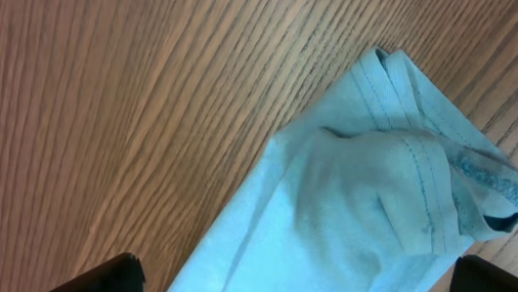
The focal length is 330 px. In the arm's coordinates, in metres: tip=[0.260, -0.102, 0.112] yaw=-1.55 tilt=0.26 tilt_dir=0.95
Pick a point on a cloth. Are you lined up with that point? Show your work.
Cloth: pixel (380, 183)
Going straight down, the gripper lands at: (330, 178)
Gap right in the image ≈ 0.025 m
Gap up in the image ≈ 0.000 m
Image right, in the arm's axes = (cos(yaw), sin(yaw)) = (cos(-1.55), sin(-1.55)) = (0.021, -1.000)
Image up, in the arm's axes = (-sin(yaw), cos(yaw)) = (1.000, 0.021)
Move = gap right × image right + gap up × image up = 0.025 × (0.021, -1.000) + 0.000 × (1.000, 0.021) = (0.001, -0.025) m
New position = tip + move = (0.260, -0.102) + (0.001, -0.025) = (0.261, -0.127) m
Distance to move = √(0.001² + (-0.025)²) = 0.025 m
Lined up (within 0.02 m)? 0.025 ≥ 0.02, so no
